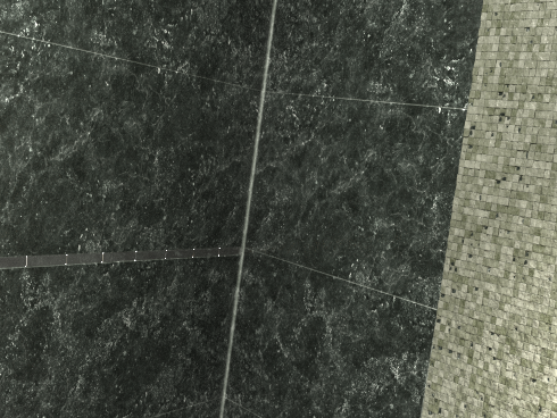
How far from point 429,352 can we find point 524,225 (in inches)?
19.1

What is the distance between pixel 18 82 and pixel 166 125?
609 mm

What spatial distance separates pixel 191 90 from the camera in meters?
3.17

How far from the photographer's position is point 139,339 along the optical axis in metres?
3.12

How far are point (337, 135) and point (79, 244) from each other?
864mm

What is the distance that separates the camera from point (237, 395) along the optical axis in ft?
11.6

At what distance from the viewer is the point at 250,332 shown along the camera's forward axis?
3.48m

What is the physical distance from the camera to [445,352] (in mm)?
2651

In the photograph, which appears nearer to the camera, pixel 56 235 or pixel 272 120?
pixel 56 235

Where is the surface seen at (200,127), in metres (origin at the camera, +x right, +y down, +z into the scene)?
(-0.24, -0.26, 3.24)

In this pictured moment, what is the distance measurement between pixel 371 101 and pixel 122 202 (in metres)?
0.79

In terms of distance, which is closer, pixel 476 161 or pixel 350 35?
pixel 476 161

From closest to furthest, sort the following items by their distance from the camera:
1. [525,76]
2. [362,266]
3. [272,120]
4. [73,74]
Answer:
1. [525,76]
2. [73,74]
3. [362,266]
4. [272,120]

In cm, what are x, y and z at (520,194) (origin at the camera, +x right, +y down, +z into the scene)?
(61, -4, 247)

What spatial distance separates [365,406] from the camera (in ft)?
9.57

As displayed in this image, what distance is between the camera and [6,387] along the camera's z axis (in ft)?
8.73

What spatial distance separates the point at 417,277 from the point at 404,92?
542 millimetres

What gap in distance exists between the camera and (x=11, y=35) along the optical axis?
252 cm

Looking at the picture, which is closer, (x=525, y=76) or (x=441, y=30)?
(x=525, y=76)

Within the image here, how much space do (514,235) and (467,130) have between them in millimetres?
338

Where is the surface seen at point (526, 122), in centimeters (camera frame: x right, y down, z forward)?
(62, -22, 247)

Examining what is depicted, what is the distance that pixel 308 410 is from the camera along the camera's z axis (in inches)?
124

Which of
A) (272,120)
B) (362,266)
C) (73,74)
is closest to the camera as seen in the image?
(73,74)
